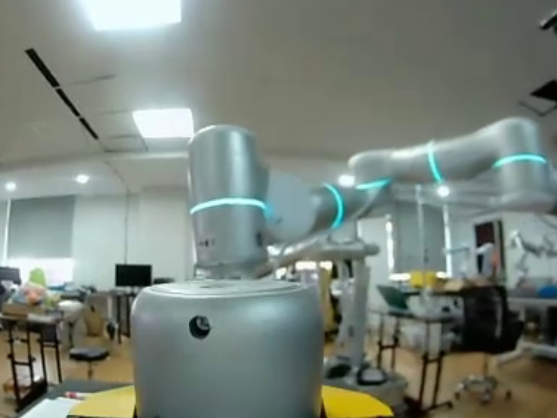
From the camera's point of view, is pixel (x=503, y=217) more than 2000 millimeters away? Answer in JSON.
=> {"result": true}
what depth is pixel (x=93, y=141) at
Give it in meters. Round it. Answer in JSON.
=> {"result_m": 3.24}
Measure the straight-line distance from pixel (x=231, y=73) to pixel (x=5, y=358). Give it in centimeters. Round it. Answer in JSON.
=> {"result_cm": 389}
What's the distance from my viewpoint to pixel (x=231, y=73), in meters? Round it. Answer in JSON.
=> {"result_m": 2.45}
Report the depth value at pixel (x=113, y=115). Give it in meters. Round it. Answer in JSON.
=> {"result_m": 2.81}
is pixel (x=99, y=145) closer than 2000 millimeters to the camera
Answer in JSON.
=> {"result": false}
